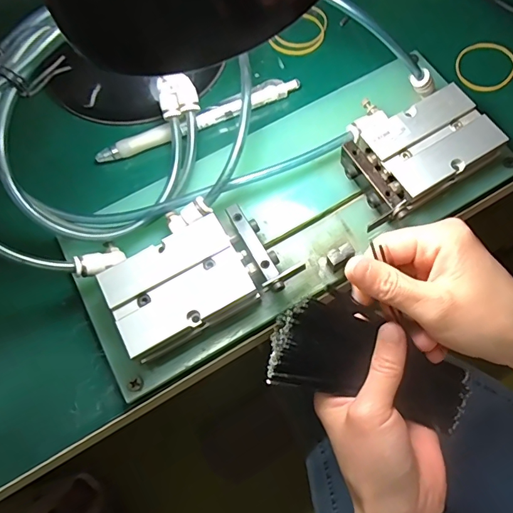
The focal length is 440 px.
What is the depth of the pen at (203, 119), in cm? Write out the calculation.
Edge pixels: (95, 158), (299, 81)
Physical span parallel to the image plane ≈ 15.2 cm
Span in pixels = √((299 − 95)² + (158 − 81)²) = 218 px
Distance from the camera = focal length × physical span / span in pixels = 440 × 15.2 / 218 = 30.7 cm
